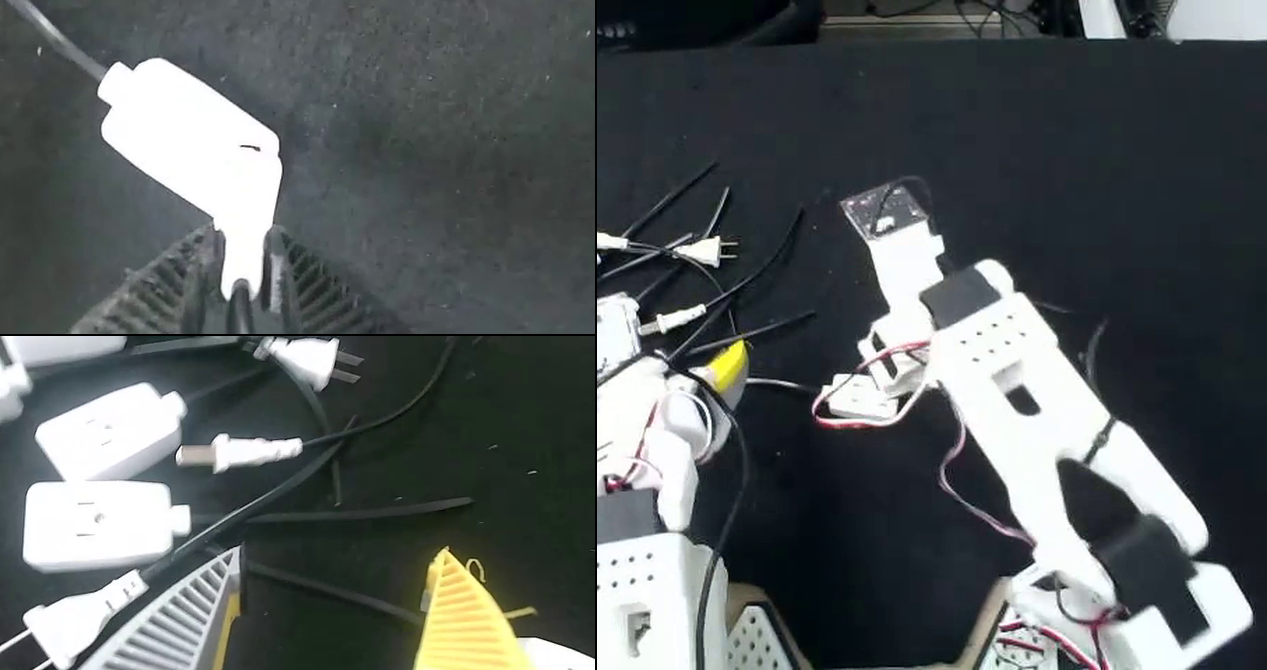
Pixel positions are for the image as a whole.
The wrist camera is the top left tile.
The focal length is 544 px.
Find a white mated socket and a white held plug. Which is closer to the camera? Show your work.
White mated socket: pixel (186, 131), depth ≈ 16.0 cm
White held plug: pixel (247, 227), depth ≈ 13.5 cm
Compare the depths: 13.5 < 16.0
Answer: white held plug
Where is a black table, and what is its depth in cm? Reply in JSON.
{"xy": [475, 72], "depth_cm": 17.0}
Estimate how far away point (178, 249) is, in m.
0.120
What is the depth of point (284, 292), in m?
0.112
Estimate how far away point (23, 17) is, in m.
0.173
